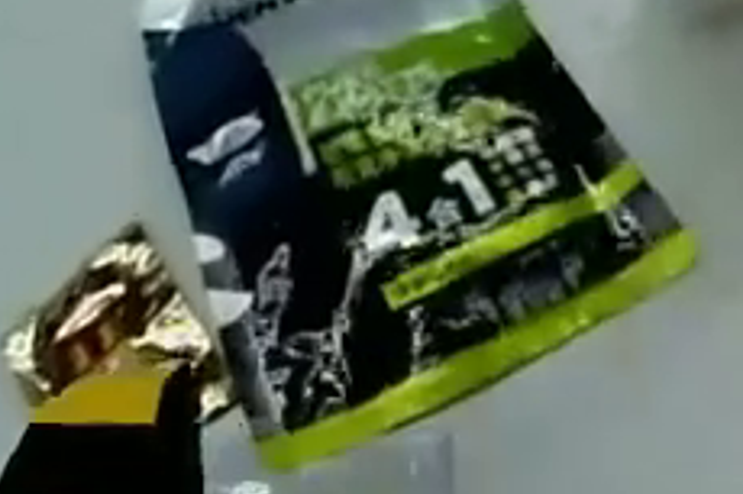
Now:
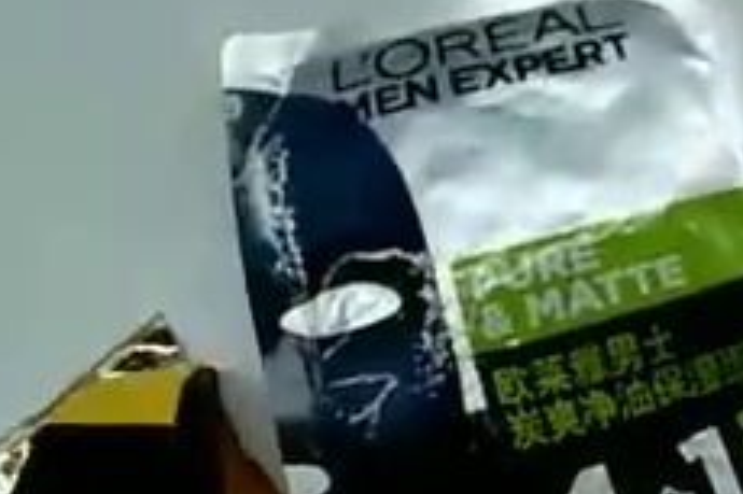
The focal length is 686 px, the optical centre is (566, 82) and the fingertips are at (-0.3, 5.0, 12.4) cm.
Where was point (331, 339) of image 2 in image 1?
[222, 161]
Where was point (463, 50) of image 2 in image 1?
out of view
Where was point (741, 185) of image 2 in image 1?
[474, 17]
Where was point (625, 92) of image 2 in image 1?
out of view
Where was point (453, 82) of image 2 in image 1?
out of view
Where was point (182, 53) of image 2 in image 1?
[101, 19]
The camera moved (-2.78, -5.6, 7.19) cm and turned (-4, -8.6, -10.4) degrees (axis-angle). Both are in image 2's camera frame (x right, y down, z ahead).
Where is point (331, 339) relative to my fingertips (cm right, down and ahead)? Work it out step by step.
Same point in image 1: (222, 161)
Lens distortion: too large to triangulate
Estimated depth ≈ 11.6 cm
Right of the camera ≈ -4.4 cm
Down from the camera ≈ 4.8 cm
From the fingertips = (right, down, depth) - fingertips = (-4.4, 4.8, 11.6) - (-0.3, 5.0, 12.4) = (-4.1, -0.2, -0.8) cm
Between the fingers? maybe
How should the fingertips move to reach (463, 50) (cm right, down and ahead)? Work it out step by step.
Same point in image 1: out of view, so can't triangulate
Estimated depth ≈ 14.9 cm
Right of the camera = (x - centre x) · depth / focal length = (463 - 566) · 14.9 / 686 = -2.2 cm
Down from the camera = (y - centre y) · depth / focal length = (50 - 82) · 14.9 / 686 = -0.7 cm
From the fingertips = (right, down, depth) - fingertips = (-2.2, -0.7, 14.9) - (-0.3, 5.0, 12.4) = (-1.9, -5.7, 2.5) cm
Between the fingers? no
